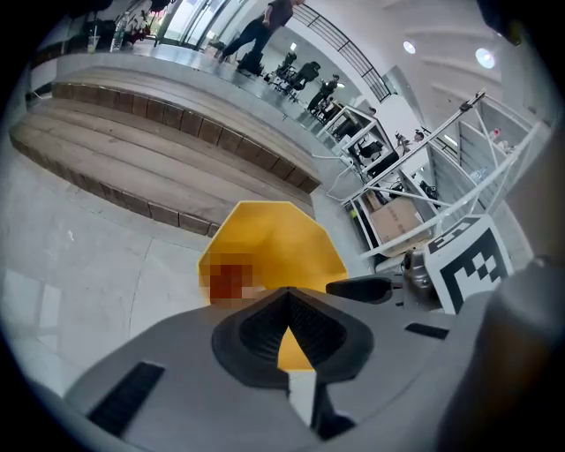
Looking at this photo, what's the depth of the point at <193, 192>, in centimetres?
about 32.5 centimetres
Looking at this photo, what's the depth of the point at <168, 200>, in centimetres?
about 27.0 centimetres
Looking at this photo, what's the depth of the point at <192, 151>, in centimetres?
about 38.3 centimetres
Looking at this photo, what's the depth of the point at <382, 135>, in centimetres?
about 164.7 centimetres
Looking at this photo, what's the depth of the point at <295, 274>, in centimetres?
about 30.8 centimetres
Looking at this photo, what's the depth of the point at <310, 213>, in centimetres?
about 63.2 centimetres
